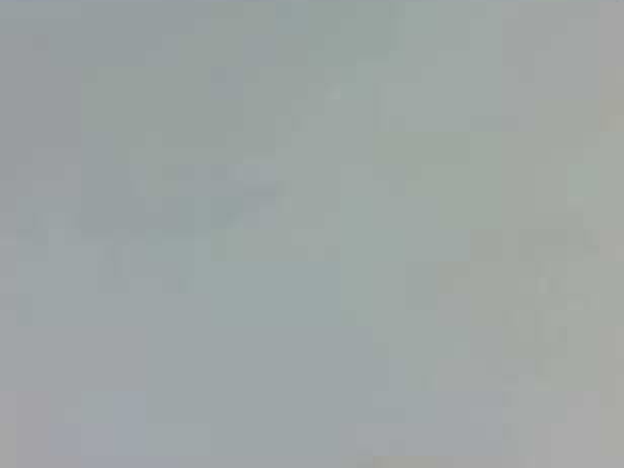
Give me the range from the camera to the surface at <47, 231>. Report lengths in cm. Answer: 42
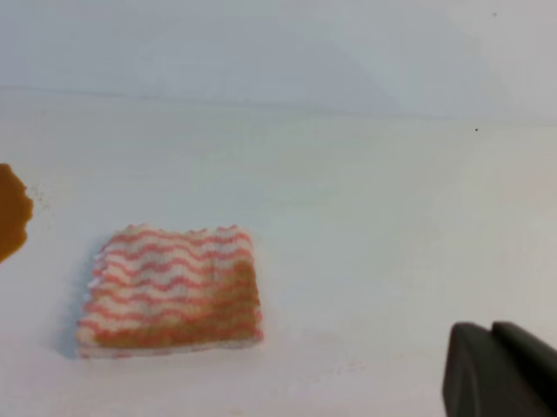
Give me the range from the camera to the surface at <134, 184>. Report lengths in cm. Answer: 45
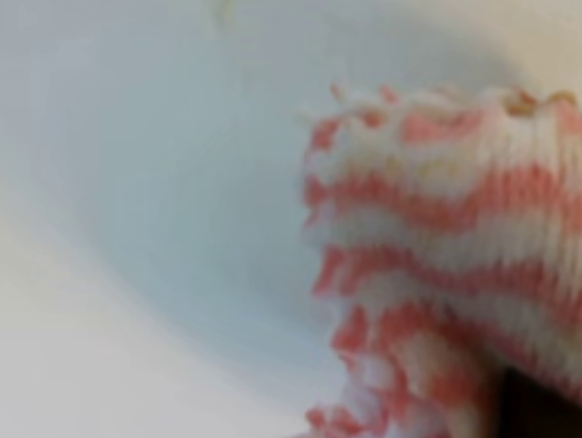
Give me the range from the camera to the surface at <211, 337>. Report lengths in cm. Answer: 18
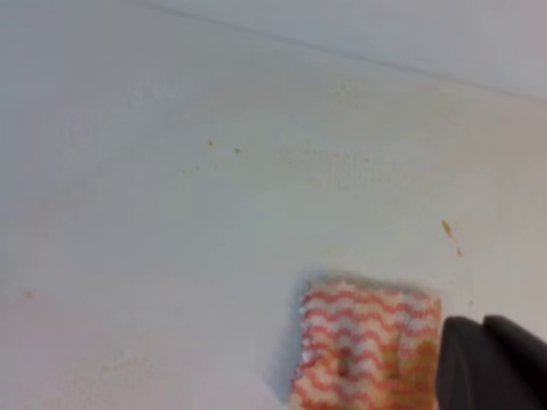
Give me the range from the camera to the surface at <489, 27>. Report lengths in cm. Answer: 42
